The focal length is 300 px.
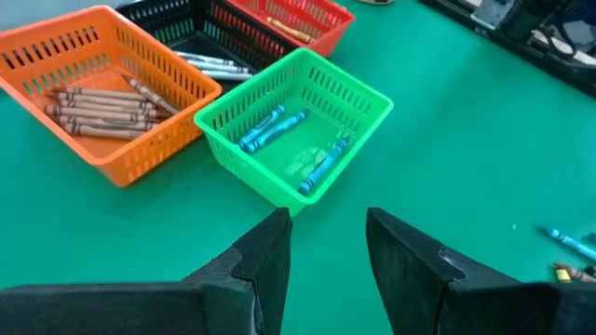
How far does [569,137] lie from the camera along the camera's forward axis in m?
0.433

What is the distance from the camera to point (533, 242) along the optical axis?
1.005ft

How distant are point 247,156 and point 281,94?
0.399 ft

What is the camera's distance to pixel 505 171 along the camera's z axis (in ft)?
1.177

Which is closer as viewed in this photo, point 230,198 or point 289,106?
point 230,198

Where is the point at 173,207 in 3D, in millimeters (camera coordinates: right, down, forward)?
(-104, 31, 246)

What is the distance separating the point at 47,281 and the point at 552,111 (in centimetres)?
64.4

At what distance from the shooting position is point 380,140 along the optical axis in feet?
1.127

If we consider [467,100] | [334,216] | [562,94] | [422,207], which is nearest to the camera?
[334,216]

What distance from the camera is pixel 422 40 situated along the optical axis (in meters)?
0.504

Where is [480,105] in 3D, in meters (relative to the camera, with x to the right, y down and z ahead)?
(0.257, -0.093, 0.428)

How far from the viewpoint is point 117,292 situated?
0.035 meters

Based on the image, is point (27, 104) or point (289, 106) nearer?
point (27, 104)

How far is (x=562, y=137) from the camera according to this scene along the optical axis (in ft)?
1.406

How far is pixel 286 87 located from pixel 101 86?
0.592 feet

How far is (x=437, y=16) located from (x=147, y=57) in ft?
1.763

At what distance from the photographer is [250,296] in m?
0.057

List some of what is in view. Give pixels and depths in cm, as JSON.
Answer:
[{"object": "black basket", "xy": [177, 14], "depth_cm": 33.9}, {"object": "red basket", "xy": [298, 19], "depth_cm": 42.1}, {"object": "orange basket", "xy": [102, 93], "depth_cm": 27.3}, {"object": "green basket", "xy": [298, 130], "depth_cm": 31.8}]
